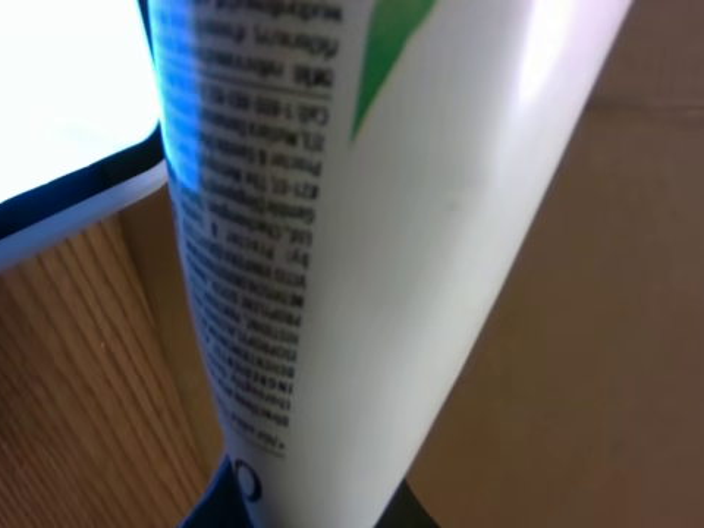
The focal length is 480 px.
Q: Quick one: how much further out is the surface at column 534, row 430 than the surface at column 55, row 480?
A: About 53 mm
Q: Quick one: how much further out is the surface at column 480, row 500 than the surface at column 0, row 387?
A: About 120 mm
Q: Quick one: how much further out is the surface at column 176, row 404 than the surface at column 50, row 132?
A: About 188 mm
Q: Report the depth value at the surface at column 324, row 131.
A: About 45 mm
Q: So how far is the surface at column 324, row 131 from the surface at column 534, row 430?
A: About 241 mm
